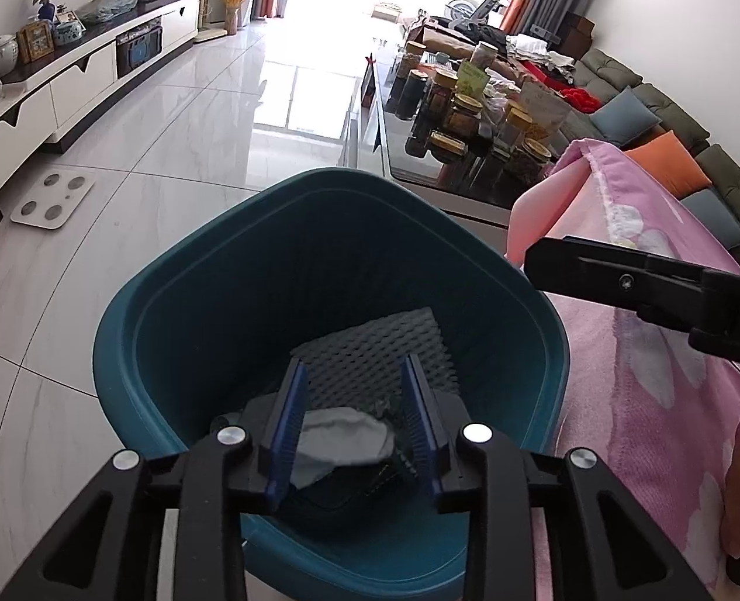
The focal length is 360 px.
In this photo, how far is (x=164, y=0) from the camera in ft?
4.374

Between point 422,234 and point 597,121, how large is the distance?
2.299m

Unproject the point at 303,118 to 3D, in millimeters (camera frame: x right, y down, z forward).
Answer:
(-313, -867, 1545)

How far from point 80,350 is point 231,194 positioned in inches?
27.73

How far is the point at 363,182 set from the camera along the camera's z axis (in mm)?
209

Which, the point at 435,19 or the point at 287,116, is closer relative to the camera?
the point at 287,116

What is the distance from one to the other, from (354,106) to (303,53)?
2.950ft

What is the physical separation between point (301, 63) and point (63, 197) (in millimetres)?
1785

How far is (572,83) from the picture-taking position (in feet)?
6.750

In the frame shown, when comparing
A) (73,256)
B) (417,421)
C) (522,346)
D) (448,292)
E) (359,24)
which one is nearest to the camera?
(417,421)

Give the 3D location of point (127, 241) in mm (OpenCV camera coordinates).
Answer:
(-708, -163, 871)

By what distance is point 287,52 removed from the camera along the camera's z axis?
208.0cm

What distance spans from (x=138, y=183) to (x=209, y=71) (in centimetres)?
113.0

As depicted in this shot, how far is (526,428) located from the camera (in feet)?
0.514

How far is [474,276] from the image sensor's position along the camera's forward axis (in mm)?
212

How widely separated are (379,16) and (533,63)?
239.2 centimetres

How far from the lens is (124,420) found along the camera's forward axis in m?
0.097

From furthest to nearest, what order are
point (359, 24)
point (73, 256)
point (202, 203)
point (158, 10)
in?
point (359, 24) → point (158, 10) → point (202, 203) → point (73, 256)

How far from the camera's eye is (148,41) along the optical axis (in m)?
1.253

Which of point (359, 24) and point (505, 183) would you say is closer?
point (505, 183)

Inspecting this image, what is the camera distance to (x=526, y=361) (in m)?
0.193

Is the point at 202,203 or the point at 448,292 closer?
the point at 448,292

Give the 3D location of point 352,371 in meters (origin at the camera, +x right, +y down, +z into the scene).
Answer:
(-0.012, 0.051, 0.253)
